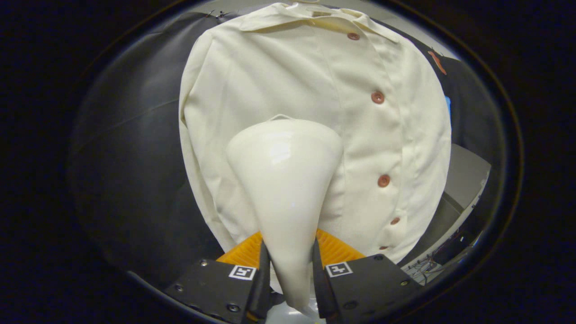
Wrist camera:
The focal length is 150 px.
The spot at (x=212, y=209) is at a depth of 179 millimeters.
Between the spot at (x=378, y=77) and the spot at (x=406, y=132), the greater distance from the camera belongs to the spot at (x=406, y=132).
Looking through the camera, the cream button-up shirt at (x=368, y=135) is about 126 millimeters away.
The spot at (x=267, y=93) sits 123 millimeters from the camera.
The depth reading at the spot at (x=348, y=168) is 137 millimeters.
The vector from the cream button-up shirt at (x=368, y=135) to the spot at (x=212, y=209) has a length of 227 millimeters.
